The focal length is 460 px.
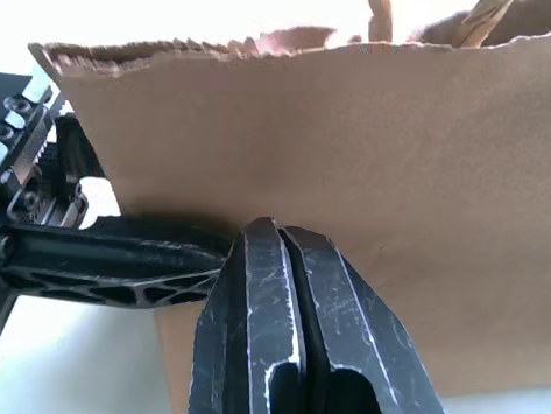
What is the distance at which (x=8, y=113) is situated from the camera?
4.60 inches

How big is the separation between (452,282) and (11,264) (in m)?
0.113

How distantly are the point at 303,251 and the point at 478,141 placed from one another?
0.044m

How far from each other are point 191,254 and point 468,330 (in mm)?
82

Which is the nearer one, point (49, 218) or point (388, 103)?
point (388, 103)

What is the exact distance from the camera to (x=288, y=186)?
101 millimetres

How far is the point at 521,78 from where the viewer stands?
0.085 metres

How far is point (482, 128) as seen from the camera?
0.298ft

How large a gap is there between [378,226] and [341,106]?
0.034 metres

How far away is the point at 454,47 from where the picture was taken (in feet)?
0.268

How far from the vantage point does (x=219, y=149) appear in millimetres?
93

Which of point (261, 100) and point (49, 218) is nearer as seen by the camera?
point (261, 100)

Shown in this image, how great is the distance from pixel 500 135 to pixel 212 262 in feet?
0.219

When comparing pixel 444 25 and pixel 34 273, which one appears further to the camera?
pixel 34 273

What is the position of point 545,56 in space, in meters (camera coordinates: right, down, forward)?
(0.048, -0.027, 0.082)

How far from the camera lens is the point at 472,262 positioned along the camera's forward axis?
4.64 inches

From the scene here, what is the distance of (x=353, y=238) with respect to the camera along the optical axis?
4.35 inches

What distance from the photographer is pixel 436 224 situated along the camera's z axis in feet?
0.356

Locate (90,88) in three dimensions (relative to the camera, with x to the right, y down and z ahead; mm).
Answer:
(-35, -23, 83)

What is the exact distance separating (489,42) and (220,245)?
0.070 meters

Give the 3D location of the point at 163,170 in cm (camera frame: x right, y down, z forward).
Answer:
(-2.5, -0.8, 10.1)
